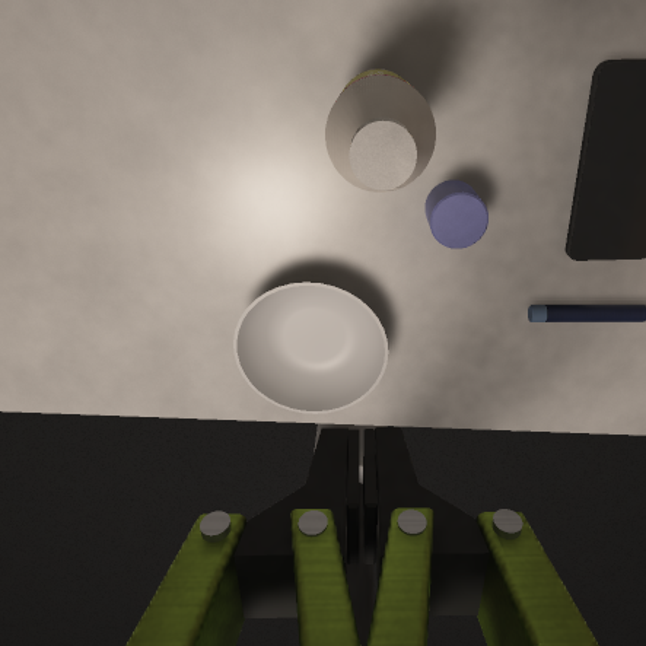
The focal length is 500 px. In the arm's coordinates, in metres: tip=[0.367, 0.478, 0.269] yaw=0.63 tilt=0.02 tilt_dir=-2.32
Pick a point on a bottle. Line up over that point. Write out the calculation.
Bottle: at (381, 137)
Where the gripper would land: (367, 159)
Offset right in the image ≈ 0.007 m
Offset up in the image ≈ 0.043 m
Image right, in the arm's axes = (cos(yaw), sin(yaw)) = (cos(0.63), sin(0.63)) = (0.808, 0.589)
Image up, in the arm's axes = (-sin(yaw), cos(yaw)) = (-0.589, 0.808)
Move = offset right × image right + offset up × image up = 0.007 × (0.808, 0.589) + 0.043 × (-0.589, 0.808) = (-0.020, 0.039) m
Target = tip + move = (0.367, 0.478) + (-0.020, 0.039) = (0.347, 0.517) m
Distance to move = √((-0.020)² + 0.039²) = 0.044 m
Lined up before the move (within 0.02 m)? 0.044 ≥ 0.02, so no
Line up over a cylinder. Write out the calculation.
Cylinder: at (455, 215)
Where the gripper would land: (367, 159)
Offset right in the image ≈ 0.067 m
Offset up in the image ≈ -0.032 m
Image right, in the arm's axes = (cos(yaw), sin(yaw)) = (cos(0.63), sin(0.63)) = (0.808, 0.589)
Image up, in the arm's axes = (-sin(yaw), cos(yaw)) = (-0.589, 0.808)
Move = offset right × image right + offset up × image up = 0.067 × (0.808, 0.589) + (-0.032) × (-0.589, 0.808) = (0.073, 0.014) m
Target = tip + move = (0.367, 0.478) + (0.073, 0.014) = (0.440, 0.492) m
Distance to move = √(0.073² + 0.014²) = 0.074 m
Lined up before the move (within 0.02 m)? 0.074 ≥ 0.02, so no
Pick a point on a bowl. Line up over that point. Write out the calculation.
Bowl: at (311, 347)
Where the gripper would land: (367, 159)
Offset right in the image ≈ -0.051 m
Offset up in the image ≈ -0.173 m
Image right, in the arm's axes = (cos(yaw), sin(yaw)) = (cos(0.63), sin(0.63)) = (0.808, 0.589)
Image up, in the arm's axes = (-sin(yaw), cos(yaw)) = (-0.589, 0.808)
Move = offset right × image right + offset up × image up = -0.051 × (0.808, 0.589) + (-0.173) × (-0.589, 0.808) = (0.061, -0.170) m
Target = tip + move = (0.367, 0.478) + (0.061, -0.170) = (0.428, 0.308) m
Distance to move = √(0.061² + (-0.170)²) = 0.181 m
Lined up before the move (within 0.02 m)? 0.181 ≥ 0.02, so no
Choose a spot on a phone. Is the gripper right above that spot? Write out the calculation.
Phone: at (629, 156)
Where the gripper would land: (367, 159)
Offset right in the image ≈ 0.204 m
Offset up in the image ≈ 0.006 m
Image right, in the arm's axes = (cos(yaw), sin(yaw)) = (cos(0.63), sin(0.63)) = (0.808, 0.589)
Image up, in the arm's axes = (-sin(yaw), cos(yaw)) = (-0.589, 0.808)
Move = offset right × image right + offset up × image up = 0.204 × (0.808, 0.589) + 0.006 × (-0.589, 0.808) = (0.161, 0.125) m
Target = tip + move = (0.367, 0.478) + (0.161, 0.125) = (0.528, 0.603) m
Distance to move = √(0.161² + 0.125²) = 0.204 m
Lined up (within 0.02 m)? 0.204 ≥ 0.02, so no
